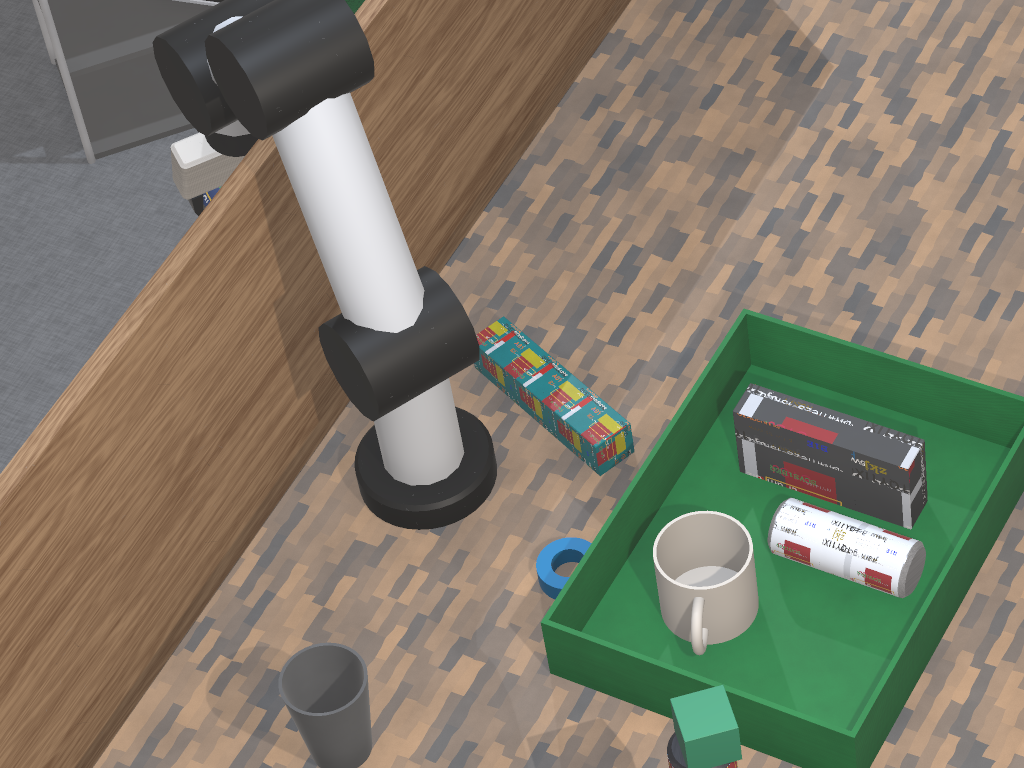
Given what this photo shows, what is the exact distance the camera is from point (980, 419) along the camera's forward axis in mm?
3032

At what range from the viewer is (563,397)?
3.094 m

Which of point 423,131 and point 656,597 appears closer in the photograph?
point 656,597

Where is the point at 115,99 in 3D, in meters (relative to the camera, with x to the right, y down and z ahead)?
(-0.582, -0.418, 4.865)

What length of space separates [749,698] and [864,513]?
0.281 meters

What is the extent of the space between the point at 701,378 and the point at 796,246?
259 millimetres

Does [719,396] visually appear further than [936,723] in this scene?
Yes

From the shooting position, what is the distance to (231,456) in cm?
306.4

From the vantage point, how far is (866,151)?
3.319 m

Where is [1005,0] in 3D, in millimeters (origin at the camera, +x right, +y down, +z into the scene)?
(512, -398, 3439)

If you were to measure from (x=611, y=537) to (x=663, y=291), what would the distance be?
0.356 m

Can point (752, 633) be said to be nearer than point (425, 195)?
Yes

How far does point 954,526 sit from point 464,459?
0.454 m

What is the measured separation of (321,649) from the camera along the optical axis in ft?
9.397

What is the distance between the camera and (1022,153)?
3.291 meters

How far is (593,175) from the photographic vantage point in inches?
131.61

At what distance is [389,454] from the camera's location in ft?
9.962

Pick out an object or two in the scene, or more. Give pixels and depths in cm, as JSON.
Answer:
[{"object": "box", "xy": [554, 396], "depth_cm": 309.6}, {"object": "mug", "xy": [706, 578], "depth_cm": 297.9}]
